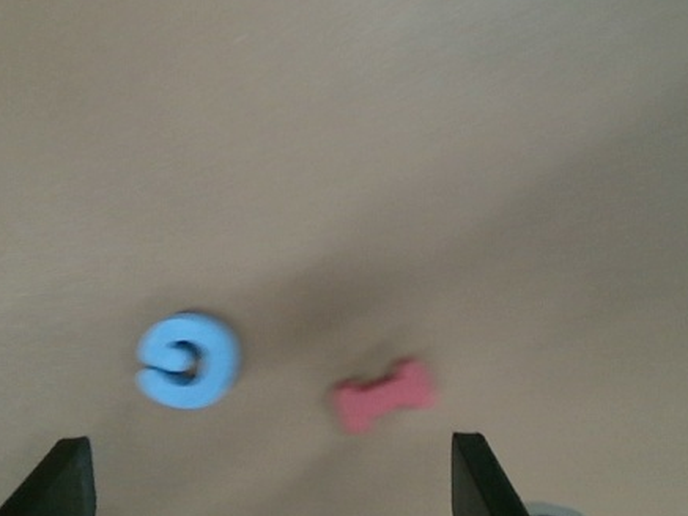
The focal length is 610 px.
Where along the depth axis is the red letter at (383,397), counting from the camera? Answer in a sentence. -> It's about 210 mm away.
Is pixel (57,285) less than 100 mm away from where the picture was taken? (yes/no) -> No
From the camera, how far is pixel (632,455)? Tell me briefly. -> Around 227 mm.
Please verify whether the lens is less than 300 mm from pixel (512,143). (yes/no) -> Yes
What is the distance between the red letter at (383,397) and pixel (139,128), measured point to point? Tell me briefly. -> 123 mm or so.
